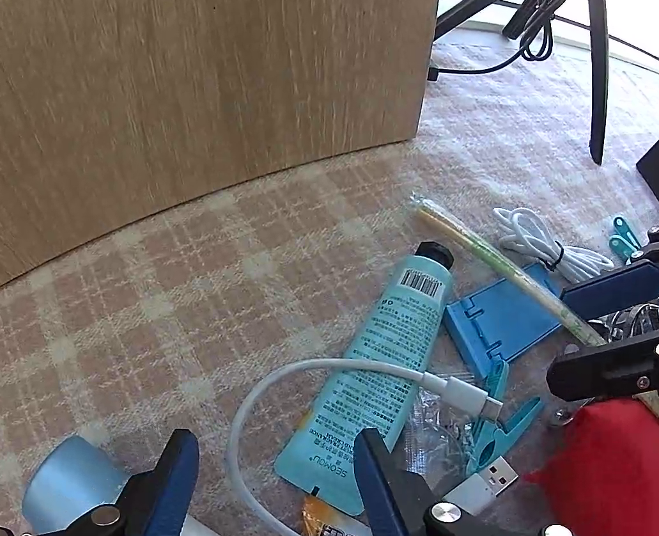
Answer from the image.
> quick check: the spot at (138, 282) or the spot at (8, 141) closer to cam?
the spot at (8, 141)
> How far from the spot at (14, 455) is the spot at (138, 282)? A rough figure will do.
~0.10 metres
> Depth of the spot at (14, 455) from the viewer? A rough figure will do.
~0.11 metres
> How far is the spot at (169, 202) away from the spot at (248, 41)? A rough figure will do.
~0.08 metres
> If I'm looking through this camera, how far away is the spot at (38, 171)? A rough figure will do.
~0.12 metres
> How far would I have to move to get from the spot at (38, 171) to the spot at (243, 272) in a straight line? A rough figure will do.
~0.10 metres
> Camera-to-spot at (248, 41) range? A rough figure will do.
~0.13 metres
> Depth estimate for the spot at (243, 272), please. A rough figure will do.
~0.17 metres
